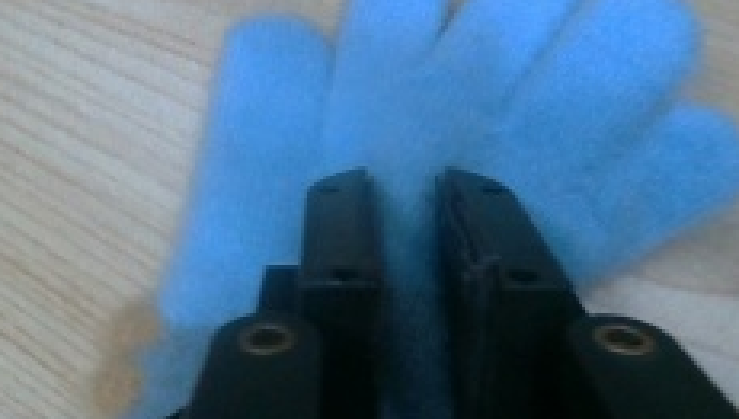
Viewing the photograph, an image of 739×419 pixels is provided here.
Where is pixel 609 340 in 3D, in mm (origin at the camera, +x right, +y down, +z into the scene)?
(25, 14, 74)

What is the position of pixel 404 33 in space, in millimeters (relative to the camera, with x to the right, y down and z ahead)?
(6, -29, 116)

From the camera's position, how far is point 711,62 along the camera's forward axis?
13.5 centimetres

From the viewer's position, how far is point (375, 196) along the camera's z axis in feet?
0.329

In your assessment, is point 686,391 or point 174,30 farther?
point 174,30

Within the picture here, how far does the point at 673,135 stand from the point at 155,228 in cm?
8.3

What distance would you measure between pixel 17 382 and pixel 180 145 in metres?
0.047

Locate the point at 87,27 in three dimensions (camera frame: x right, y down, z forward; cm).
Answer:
(-5.4, -3.5, 13.1)

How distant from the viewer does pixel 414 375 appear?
9.1cm

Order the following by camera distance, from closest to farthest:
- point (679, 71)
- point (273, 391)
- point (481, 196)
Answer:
point (273, 391) < point (481, 196) < point (679, 71)

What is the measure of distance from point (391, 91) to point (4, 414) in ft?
0.255

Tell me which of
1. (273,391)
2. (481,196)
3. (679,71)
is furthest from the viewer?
(679,71)

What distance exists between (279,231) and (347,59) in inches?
1.31

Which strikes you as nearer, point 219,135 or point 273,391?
point 273,391

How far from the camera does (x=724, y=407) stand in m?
0.064

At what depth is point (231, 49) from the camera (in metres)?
0.129

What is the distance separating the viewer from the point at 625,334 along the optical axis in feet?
0.244

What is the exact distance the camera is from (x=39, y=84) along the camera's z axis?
0.125 metres

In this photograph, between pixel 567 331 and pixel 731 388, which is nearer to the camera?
pixel 567 331

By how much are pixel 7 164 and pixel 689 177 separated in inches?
4.38

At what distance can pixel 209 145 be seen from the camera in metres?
0.114

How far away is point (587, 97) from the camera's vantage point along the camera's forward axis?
109mm

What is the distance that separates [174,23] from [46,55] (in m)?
0.025
